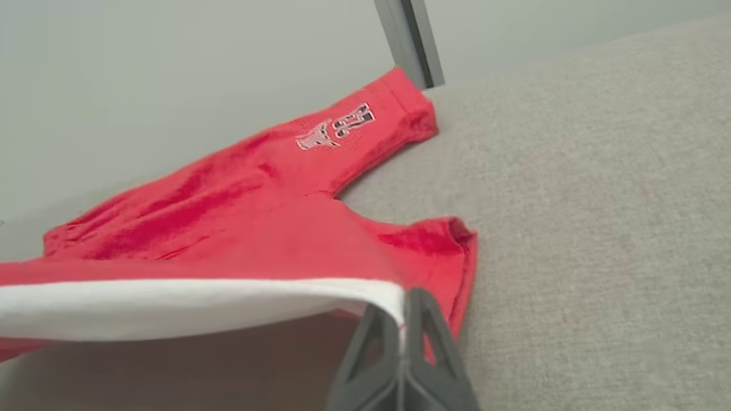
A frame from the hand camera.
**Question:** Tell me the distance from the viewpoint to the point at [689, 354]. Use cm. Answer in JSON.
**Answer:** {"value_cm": 14.7}

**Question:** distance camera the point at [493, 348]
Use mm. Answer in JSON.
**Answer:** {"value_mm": 176}

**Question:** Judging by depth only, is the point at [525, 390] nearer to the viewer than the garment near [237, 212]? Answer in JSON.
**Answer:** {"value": true}

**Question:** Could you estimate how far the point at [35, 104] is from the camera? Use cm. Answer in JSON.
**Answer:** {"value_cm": 91.4}

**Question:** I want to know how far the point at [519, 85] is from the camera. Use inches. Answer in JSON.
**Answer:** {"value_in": 14.4}

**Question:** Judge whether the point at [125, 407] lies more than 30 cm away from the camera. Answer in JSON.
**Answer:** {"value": false}

